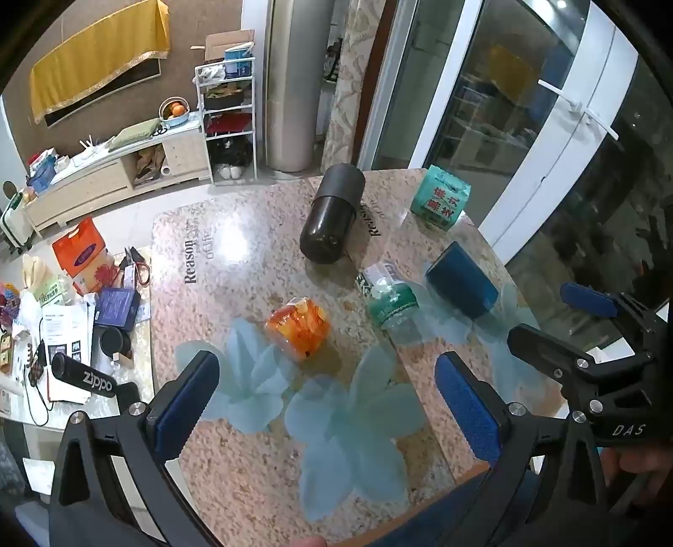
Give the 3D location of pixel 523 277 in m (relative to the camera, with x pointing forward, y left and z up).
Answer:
(1.336, -1.241, 0.010)

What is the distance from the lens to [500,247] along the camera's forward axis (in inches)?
30.51

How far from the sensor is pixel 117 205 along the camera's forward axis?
53.29 inches

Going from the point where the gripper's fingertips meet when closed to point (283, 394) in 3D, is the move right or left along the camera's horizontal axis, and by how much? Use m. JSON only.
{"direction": "left", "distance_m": 0.059}

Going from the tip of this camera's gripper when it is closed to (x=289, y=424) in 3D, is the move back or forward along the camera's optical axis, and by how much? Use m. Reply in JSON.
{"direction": "forward", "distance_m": 0.145}

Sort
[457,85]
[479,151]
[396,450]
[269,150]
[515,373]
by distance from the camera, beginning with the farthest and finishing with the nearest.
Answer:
[479,151]
[269,150]
[457,85]
[515,373]
[396,450]

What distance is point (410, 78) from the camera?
45.27 inches

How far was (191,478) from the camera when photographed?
0.212 m

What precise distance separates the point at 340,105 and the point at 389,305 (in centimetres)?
139.9

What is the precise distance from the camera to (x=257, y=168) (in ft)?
5.268

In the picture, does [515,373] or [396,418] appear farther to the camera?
[515,373]

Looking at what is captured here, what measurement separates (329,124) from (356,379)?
5.016ft

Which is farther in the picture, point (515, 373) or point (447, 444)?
point (515, 373)

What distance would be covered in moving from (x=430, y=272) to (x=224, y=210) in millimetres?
375

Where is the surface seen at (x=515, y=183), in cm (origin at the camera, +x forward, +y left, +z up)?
(63.9, -59.9, 31.3)

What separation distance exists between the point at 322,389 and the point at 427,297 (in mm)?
220

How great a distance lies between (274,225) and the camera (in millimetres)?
433

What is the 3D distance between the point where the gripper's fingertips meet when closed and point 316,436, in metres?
0.210

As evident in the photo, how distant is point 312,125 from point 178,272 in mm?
1509

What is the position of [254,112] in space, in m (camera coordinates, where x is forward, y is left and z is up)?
(1.225, 0.444, 0.968)

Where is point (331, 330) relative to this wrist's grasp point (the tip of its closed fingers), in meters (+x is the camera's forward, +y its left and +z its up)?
(0.218, -0.001, -0.035)

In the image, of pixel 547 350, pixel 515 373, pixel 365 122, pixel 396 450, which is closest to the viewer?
pixel 547 350

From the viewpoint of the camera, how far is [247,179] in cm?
161.5

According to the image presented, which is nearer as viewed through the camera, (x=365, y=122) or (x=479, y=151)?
(x=365, y=122)

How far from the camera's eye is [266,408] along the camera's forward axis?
28.1 centimetres

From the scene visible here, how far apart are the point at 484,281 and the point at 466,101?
1965mm

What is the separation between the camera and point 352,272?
15.86 inches
